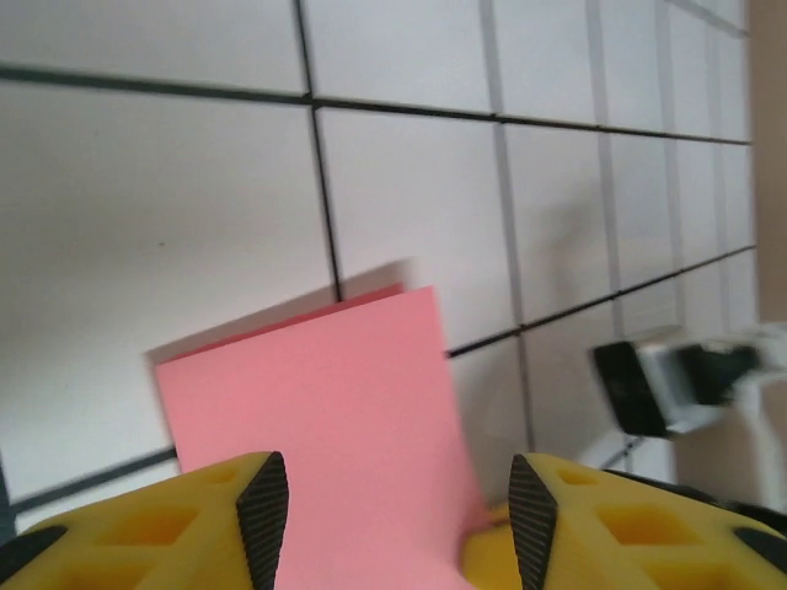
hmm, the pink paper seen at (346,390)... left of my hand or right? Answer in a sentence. To grasp the pink paper seen at (346,390), the jaws have to slide left.
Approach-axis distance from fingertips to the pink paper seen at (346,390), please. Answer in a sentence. Along where the gripper points, the separation between its tips and the pink paper seen at (346,390) is 69 mm.
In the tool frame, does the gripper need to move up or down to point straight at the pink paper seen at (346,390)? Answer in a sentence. In the end effector's frame, pointing straight at the pink paper seen at (346,390) requires the gripper to move down.
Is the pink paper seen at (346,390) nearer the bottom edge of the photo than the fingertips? No.
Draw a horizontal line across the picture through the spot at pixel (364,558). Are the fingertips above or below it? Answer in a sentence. In the picture, the fingertips are above the spot at pixel (364,558).
